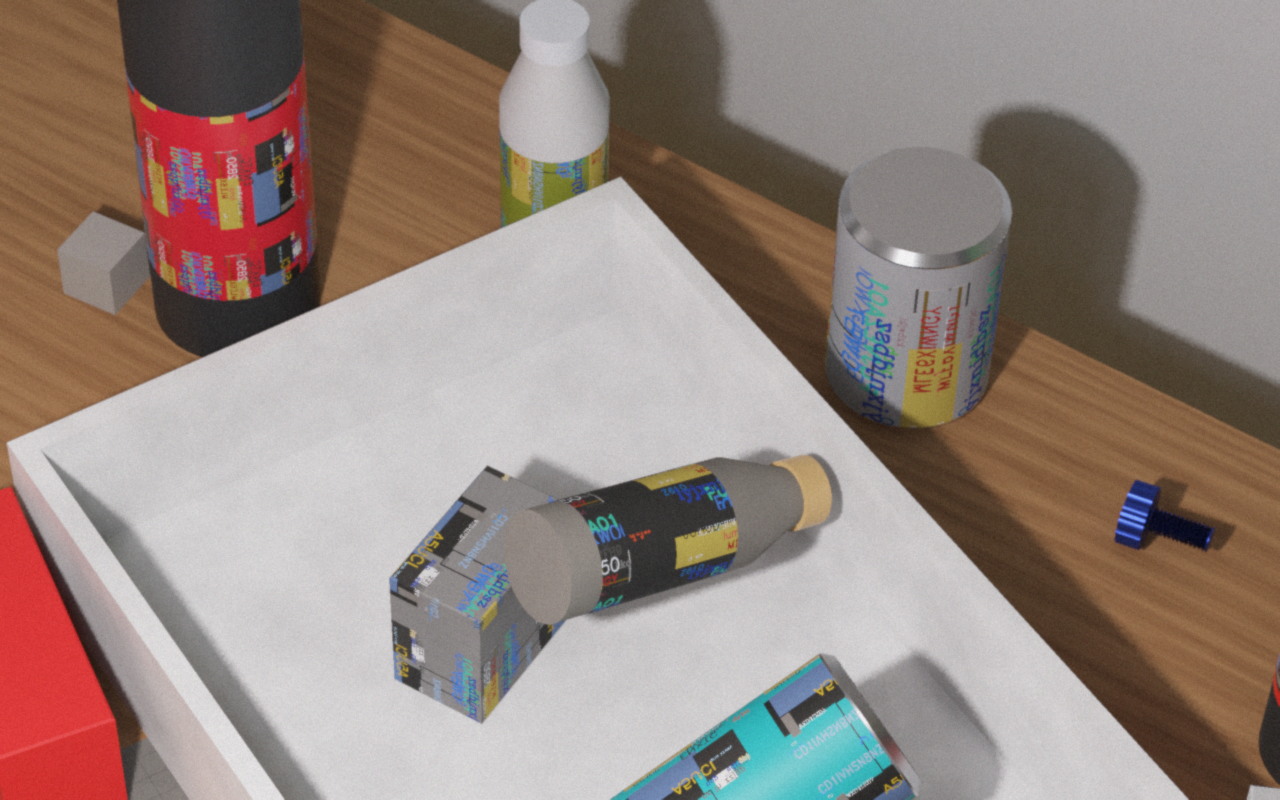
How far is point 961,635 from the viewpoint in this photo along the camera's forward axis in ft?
4.52

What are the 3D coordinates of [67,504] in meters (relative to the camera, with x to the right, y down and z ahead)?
(-0.232, 0.042, 1.376)

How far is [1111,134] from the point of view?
1646mm

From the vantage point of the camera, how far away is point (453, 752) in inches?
54.53

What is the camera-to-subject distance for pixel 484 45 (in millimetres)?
1891

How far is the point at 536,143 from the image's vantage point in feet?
4.88

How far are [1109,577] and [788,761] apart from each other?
9.63 inches

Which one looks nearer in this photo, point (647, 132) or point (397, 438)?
point (397, 438)

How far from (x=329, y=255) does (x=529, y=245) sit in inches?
5.19

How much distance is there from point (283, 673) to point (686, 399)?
23.1 cm

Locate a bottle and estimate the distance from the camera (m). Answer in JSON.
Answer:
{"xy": [552, 114], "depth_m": 1.478}

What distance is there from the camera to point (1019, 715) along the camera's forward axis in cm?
136.1

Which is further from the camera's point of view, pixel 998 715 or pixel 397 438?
pixel 397 438

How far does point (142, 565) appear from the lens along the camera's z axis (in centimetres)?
144.8

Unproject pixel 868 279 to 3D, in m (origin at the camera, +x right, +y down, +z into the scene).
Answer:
(0.098, -0.052, 1.452)

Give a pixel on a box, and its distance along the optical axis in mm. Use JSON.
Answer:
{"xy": [466, 603], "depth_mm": 1351}

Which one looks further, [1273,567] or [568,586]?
[1273,567]

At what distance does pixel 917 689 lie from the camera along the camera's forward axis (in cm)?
141.2

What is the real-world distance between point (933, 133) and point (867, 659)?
38.9 centimetres
